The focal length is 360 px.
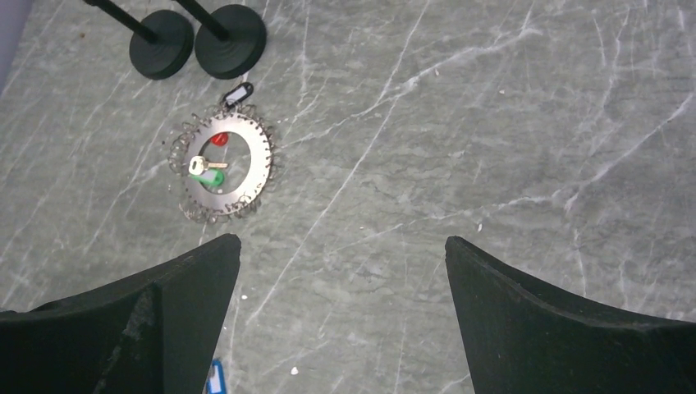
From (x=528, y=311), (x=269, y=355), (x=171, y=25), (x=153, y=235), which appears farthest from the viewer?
(x=171, y=25)

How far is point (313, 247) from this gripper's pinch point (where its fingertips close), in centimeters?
28.4

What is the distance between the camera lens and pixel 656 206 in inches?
13.30

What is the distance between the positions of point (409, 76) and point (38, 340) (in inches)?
16.70

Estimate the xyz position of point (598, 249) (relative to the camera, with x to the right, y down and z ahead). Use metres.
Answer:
(0.239, 0.053, 0.345)

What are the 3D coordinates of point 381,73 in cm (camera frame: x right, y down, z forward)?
(3.3, -15.0, 43.8)

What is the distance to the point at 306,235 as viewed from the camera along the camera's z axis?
0.431m

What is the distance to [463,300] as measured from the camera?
0.124 meters

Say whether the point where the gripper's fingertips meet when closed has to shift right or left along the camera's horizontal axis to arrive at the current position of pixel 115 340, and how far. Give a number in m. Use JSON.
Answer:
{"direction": "left", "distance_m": 0.043}

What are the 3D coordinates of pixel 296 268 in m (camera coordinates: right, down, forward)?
(-0.069, 0.088, 0.428)

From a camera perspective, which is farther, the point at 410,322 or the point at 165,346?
the point at 410,322

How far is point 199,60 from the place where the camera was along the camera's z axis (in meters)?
0.505

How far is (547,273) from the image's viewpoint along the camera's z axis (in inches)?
13.92

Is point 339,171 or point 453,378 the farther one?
point 339,171

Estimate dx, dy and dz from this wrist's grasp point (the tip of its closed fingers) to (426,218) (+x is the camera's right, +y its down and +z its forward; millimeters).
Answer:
(85, 7, 246)

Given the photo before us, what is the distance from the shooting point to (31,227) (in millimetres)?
564

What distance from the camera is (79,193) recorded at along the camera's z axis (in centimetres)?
54.7

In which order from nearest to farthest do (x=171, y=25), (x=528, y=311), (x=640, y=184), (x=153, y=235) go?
1. (x=528, y=311)
2. (x=640, y=184)
3. (x=153, y=235)
4. (x=171, y=25)

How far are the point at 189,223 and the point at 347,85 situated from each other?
11.03 inches

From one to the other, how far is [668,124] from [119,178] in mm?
687

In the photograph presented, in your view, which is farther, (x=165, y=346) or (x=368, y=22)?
(x=368, y=22)

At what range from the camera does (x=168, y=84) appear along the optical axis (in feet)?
1.746

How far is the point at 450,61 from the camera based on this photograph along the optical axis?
0.417 meters

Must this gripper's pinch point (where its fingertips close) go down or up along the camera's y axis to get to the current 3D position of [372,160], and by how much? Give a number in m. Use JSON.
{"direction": "up", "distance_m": 0.060}

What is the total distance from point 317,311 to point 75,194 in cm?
43.5

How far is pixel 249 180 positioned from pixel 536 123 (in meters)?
0.345

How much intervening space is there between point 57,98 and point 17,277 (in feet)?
0.975
